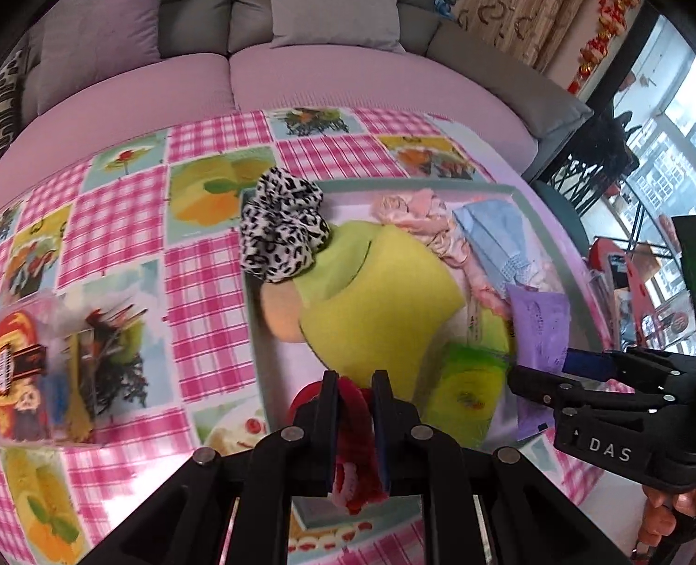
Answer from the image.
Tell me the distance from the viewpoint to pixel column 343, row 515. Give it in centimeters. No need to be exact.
approximately 12 centimeters
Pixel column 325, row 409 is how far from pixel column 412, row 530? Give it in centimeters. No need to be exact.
approximately 13 centimeters
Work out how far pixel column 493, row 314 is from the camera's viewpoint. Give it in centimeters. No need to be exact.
approximately 19 centimeters
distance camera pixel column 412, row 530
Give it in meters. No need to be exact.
approximately 0.13 meters
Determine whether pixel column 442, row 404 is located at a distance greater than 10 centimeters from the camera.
yes
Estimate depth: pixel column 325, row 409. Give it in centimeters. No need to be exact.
approximately 9 centimeters
